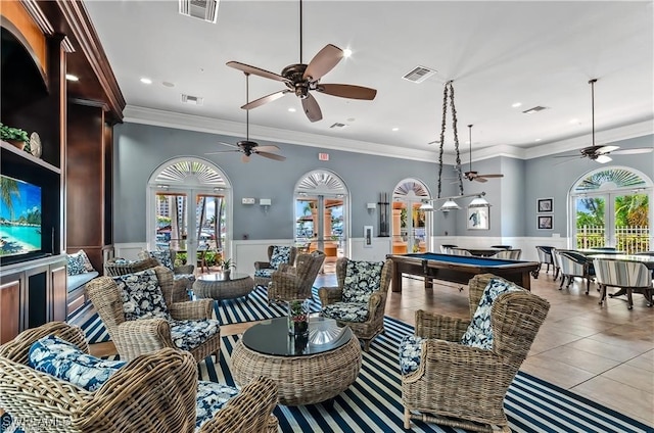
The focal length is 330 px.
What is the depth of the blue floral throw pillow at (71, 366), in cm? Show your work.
Edge pixels: (29, 347), (111, 377)
Real size ≈ 27.0 cm
Size in pixels = √((111 − 29)² + (377 − 347)²) = 87 px
Distance from the camera = focal length × real size / size in pixels = 330 × 27.0 / 87 = 102.4 cm
